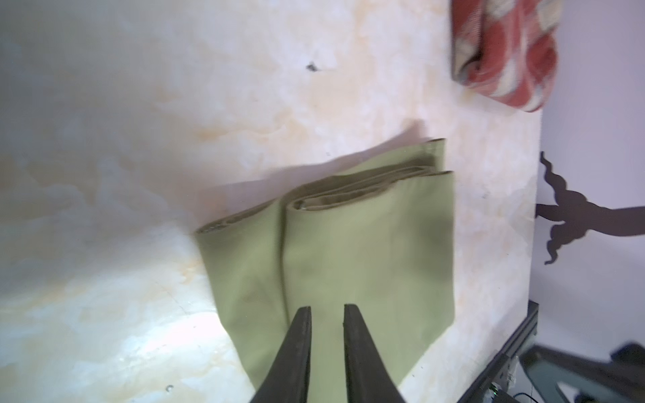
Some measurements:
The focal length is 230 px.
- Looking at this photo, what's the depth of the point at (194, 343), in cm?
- 13.3 cm or so.
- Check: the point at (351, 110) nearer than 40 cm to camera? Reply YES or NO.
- YES
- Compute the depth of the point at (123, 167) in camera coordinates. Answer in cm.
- It's 11.0 cm away.
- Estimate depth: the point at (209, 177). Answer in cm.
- Looks like 13.1 cm.
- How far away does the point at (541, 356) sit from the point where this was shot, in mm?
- The point at (541, 356) sits about 133 mm away.
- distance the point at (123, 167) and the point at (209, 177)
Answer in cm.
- Looks like 3.8 cm.
